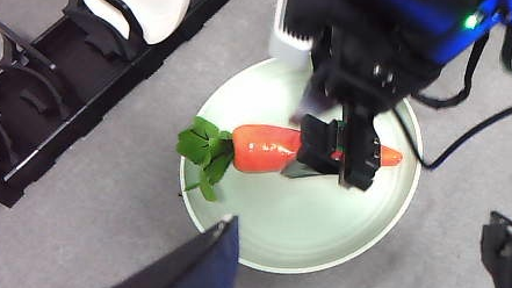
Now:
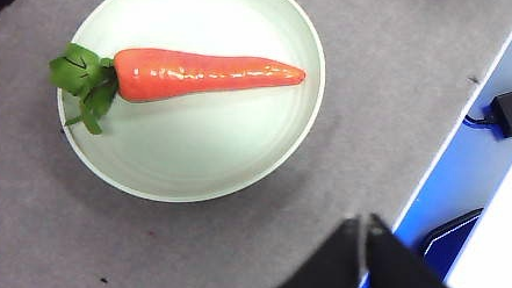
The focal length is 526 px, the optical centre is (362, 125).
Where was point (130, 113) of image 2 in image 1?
[241, 183]
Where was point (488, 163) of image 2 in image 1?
out of view
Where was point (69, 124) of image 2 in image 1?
[187, 190]
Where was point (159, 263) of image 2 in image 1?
out of view
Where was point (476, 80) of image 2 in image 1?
out of view
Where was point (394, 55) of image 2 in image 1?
[490, 143]
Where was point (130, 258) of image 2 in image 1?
out of view
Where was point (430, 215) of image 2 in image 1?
out of view
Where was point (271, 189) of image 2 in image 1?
[362, 268]
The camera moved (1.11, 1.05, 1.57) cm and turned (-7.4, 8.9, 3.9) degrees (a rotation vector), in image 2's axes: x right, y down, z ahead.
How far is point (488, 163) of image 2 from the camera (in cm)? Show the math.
Same point in image 1: out of view, so can't triangulate
Estimated depth ≈ 119.4 cm
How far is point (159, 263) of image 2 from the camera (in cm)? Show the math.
Same point in image 1: out of view, so can't triangulate
Estimated depth ≈ 37.7 cm
